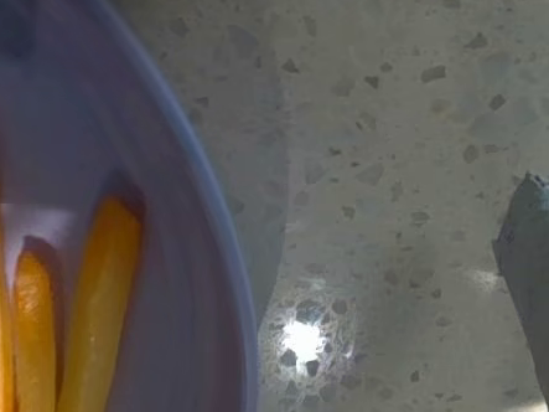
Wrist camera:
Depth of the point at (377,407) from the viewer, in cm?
~15.9cm.
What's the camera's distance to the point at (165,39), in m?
~0.129m.
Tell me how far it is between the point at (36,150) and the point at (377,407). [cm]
~8.2cm.
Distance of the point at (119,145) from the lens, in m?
~0.135m.
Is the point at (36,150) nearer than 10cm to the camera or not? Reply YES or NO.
NO.
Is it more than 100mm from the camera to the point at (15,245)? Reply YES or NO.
YES.
